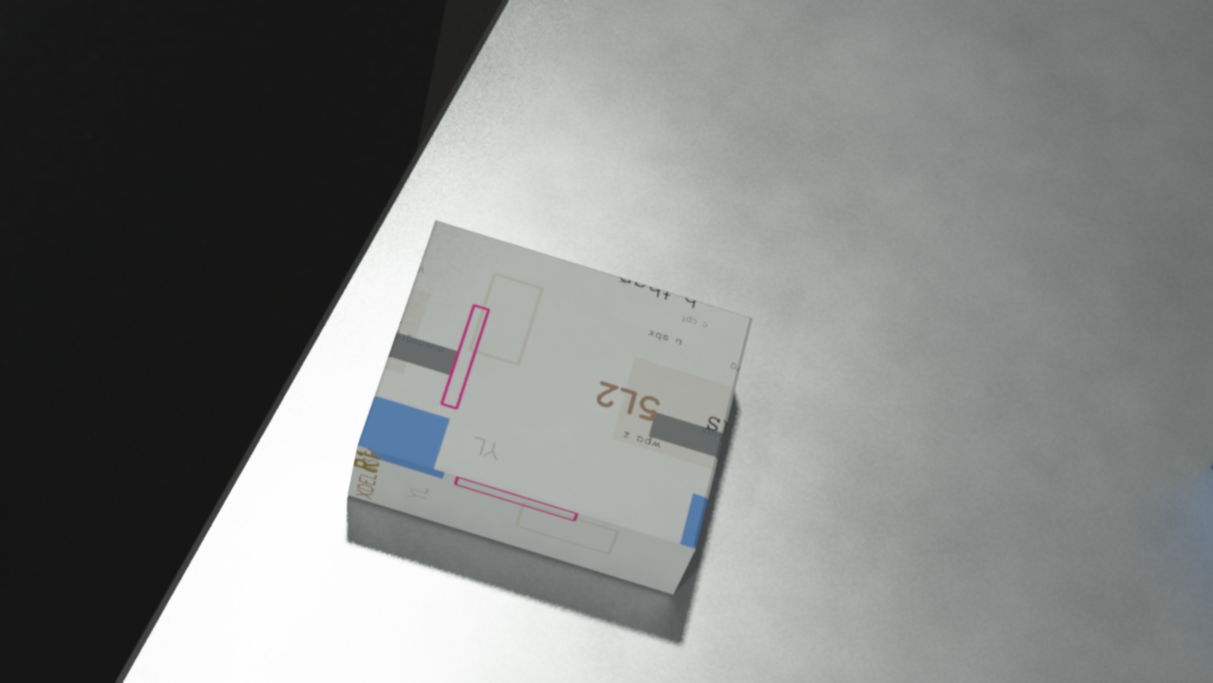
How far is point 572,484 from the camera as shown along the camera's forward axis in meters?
0.553

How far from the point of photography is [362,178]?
3.931 feet

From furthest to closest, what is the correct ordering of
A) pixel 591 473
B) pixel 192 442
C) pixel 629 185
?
pixel 192 442, pixel 629 185, pixel 591 473

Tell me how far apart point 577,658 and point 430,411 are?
6.8cm

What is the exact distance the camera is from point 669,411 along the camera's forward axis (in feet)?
1.864

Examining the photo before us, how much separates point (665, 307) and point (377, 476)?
0.084 meters

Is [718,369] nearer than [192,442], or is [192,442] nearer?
[718,369]

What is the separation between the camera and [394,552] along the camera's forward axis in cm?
56.5

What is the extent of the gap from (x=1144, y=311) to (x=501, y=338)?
188mm

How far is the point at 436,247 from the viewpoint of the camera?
22.83 inches

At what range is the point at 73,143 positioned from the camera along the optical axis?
70.5 cm

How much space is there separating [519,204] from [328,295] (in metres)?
0.639

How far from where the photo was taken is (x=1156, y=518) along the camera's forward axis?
610 mm

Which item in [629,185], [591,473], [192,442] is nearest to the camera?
[591,473]

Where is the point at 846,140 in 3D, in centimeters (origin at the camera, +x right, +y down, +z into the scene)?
(6.7, -5.6, 65.6)

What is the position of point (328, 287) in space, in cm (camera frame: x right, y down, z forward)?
(-14.6, -2.8, 123.9)

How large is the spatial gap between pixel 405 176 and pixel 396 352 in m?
0.077

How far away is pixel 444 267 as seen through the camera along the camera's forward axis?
22.73 inches

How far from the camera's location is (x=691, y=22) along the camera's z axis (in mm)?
667

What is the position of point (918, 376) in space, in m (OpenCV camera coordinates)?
(0.082, 0.009, 0.619)

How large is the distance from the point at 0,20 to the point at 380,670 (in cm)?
19.6
